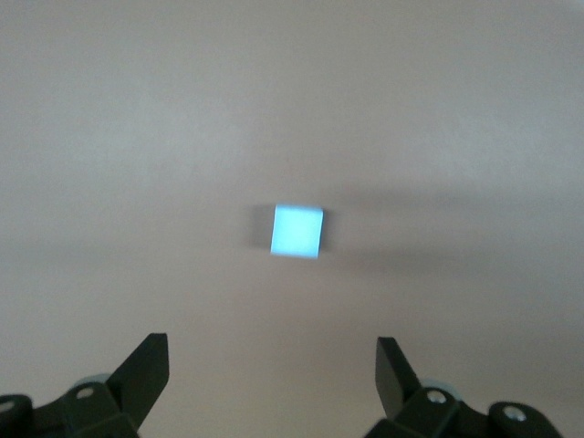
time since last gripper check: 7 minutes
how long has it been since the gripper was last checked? 7 minutes
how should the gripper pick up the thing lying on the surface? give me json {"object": "light blue block", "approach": "from above, centred between the fingers", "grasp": "close the fingers on two opposite sides", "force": "gentle but firm"}
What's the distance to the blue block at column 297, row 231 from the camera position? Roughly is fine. Approx. 45 cm.
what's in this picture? a small light blue block sits on a plain greyish-beige surface, with the two dark fingers of a gripper showing at the bottom corners.
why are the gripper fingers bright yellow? they aren't yellow, they're black.
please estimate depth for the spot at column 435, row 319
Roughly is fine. Approx. 54 cm.
